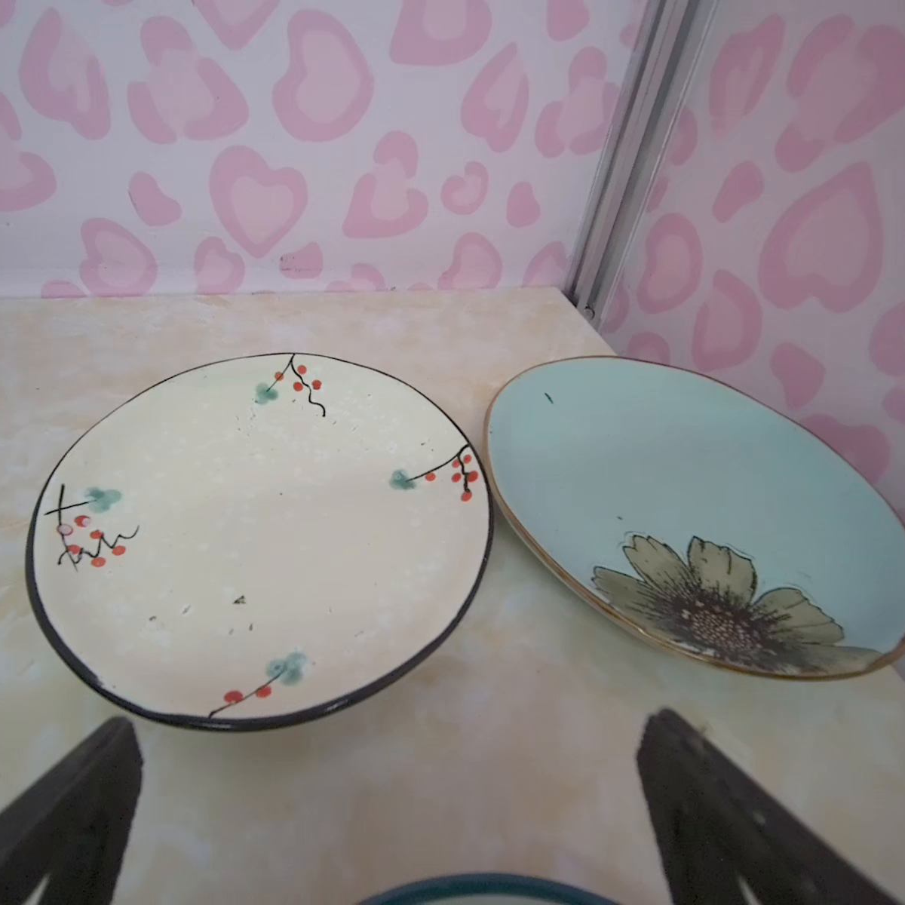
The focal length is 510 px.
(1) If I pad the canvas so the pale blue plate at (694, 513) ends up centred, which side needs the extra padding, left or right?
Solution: right
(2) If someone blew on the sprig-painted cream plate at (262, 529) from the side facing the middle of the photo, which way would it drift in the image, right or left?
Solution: left
